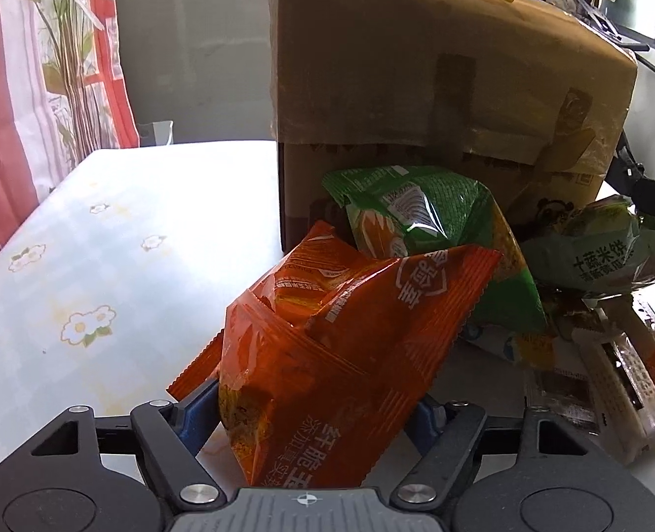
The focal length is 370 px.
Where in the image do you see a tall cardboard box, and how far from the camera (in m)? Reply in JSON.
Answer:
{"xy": [438, 88], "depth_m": 0.217}

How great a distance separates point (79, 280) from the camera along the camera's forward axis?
0.864 ft

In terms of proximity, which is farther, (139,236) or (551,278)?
(139,236)

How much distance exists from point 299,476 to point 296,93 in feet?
0.686

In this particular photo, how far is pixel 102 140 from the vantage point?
0.594 m

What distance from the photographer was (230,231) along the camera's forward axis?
326 mm

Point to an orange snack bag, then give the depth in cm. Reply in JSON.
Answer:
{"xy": [339, 320], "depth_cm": 10.9}

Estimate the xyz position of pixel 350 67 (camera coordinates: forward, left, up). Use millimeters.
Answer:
(206, -16, 124)

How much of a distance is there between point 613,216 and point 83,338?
37.2 cm

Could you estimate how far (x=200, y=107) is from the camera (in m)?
1.354

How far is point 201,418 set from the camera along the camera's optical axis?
4.27 inches

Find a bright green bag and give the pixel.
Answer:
[423,231]

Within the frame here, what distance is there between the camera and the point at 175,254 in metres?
0.297

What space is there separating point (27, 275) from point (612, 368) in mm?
501

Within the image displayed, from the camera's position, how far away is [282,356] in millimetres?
108

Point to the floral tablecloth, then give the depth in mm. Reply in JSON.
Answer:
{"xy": [93, 260], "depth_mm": 284}

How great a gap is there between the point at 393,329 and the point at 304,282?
3.9 centimetres

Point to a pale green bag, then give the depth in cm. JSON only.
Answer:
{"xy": [601, 260], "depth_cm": 20.7}

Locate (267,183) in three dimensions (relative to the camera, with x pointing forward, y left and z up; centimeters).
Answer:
(40.1, 6.5, 9.3)

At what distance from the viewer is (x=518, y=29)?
18.3cm

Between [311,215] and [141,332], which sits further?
[311,215]

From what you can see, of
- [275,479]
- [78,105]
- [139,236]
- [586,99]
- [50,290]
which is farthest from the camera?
[78,105]
